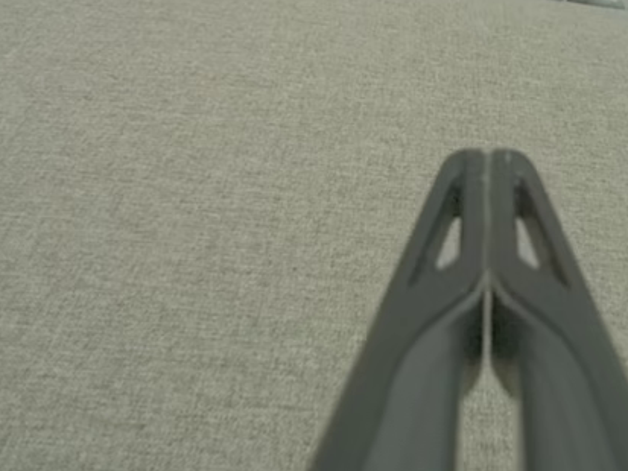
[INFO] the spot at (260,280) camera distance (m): 0.240
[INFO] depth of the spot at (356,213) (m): 0.261
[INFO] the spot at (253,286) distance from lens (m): 0.238
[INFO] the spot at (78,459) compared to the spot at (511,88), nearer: spot at (78,459)
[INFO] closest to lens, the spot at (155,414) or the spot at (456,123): spot at (155,414)
